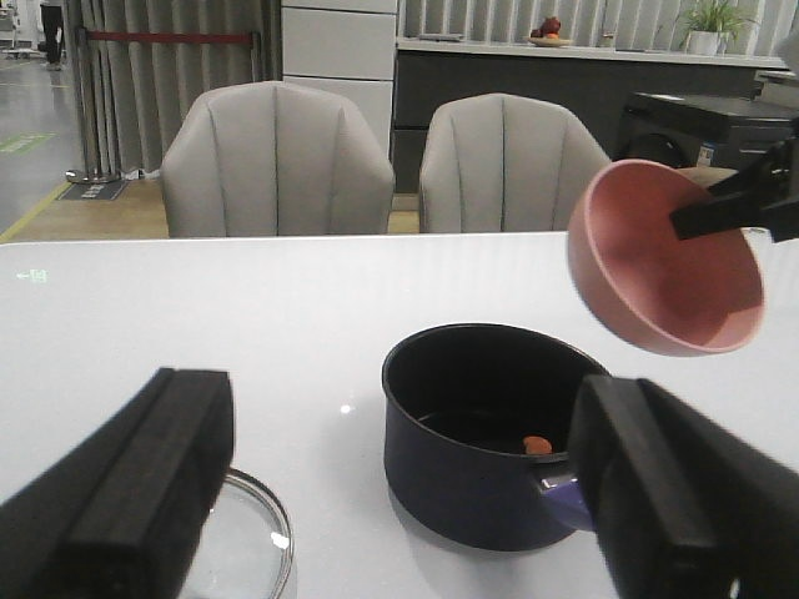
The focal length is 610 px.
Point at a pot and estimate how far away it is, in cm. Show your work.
Location: (470, 389)
Edge pixels: (475, 546), (499, 325)
Span in pixels = √((499 - 475)² + (546 - 325)²) = 222 px
Real span ≈ 17.5 cm
Distance = focal length · real span / span in pixels = 610 · 17.5 / 222 = 48.1 cm
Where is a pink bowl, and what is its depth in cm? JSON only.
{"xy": [672, 296], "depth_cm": 42.0}
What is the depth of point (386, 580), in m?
0.382
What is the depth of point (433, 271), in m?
0.846
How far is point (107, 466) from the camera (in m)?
0.080
